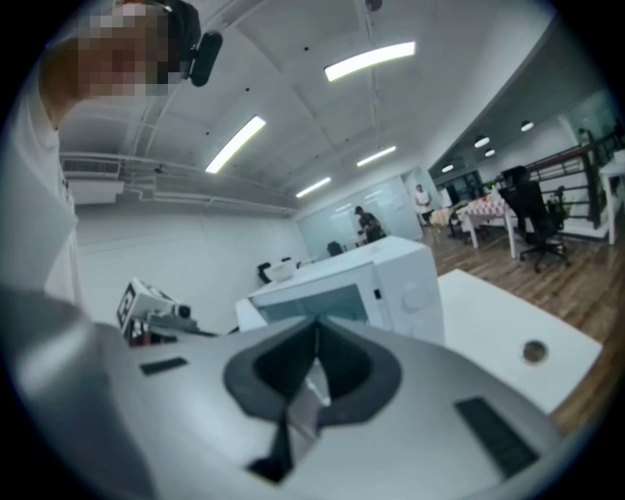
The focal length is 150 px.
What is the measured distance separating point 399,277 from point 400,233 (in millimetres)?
5240

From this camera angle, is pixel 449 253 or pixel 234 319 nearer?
pixel 449 253

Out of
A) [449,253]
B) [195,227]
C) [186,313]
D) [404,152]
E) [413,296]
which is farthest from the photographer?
[404,152]

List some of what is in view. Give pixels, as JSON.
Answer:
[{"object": "microwave", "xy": [377, 283]}]

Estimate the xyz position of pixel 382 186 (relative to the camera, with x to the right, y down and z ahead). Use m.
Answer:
(2.325, -2.107, 4.729)

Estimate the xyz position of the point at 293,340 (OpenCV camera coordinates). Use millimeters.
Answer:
(-14, 56, 78)

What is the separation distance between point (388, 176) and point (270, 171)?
13.044ft

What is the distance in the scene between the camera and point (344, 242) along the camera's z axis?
17.572 ft

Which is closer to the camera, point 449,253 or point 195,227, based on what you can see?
point 449,253

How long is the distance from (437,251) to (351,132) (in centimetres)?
395.3

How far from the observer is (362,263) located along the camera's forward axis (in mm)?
275

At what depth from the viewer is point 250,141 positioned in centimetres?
274.8

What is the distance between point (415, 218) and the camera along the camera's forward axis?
4.443 m

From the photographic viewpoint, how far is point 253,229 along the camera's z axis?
13.376 feet

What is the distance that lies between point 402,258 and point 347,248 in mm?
5216

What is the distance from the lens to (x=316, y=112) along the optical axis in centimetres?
263.8

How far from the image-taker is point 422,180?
4.280 meters

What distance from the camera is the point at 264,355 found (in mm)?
56
